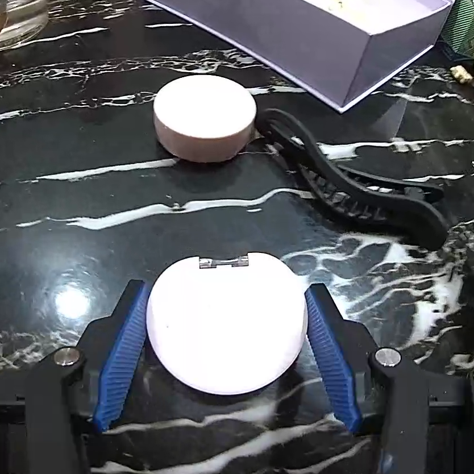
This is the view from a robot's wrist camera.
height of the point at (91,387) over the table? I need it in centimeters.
approximately 4.6 cm

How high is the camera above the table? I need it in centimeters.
approximately 13.0 cm

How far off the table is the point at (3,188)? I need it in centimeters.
approximately 0.0 cm

